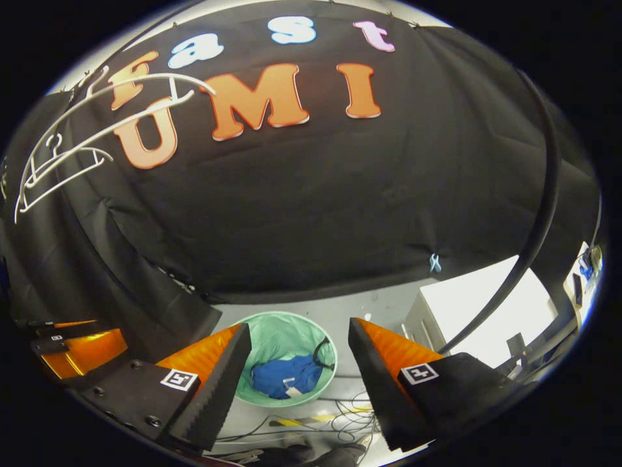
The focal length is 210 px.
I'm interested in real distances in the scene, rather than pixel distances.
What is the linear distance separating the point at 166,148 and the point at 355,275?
125.3 centimetres

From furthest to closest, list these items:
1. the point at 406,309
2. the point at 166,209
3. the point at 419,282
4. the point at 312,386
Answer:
the point at 419,282, the point at 406,309, the point at 166,209, the point at 312,386

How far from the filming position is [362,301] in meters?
1.214

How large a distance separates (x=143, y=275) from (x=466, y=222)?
6.495ft

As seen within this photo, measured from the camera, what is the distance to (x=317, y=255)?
3.636 ft

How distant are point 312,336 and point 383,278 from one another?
77.6 centimetres

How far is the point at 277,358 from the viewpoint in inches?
30.54

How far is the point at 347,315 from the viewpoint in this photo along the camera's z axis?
114.0 centimetres

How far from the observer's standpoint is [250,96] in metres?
0.583

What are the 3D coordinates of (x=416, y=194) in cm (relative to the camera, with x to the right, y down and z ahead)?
(54.1, -22.7, 94.9)

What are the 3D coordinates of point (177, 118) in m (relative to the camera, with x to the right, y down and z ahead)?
(-0.493, -0.509, 0.554)

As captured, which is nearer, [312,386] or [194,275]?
[312,386]

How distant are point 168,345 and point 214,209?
37.05 inches

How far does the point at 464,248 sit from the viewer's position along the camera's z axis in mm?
1201

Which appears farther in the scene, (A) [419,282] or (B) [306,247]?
(A) [419,282]

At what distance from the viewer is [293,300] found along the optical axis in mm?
1271

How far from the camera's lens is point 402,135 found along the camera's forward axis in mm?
770

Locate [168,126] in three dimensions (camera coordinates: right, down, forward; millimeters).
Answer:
(-534, -478, 559)

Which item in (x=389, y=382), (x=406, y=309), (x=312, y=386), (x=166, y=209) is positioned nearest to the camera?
(x=389, y=382)

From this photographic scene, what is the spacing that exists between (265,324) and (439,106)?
1337mm

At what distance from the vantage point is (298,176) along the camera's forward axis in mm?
829

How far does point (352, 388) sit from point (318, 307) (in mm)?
617

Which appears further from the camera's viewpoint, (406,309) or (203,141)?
(406,309)
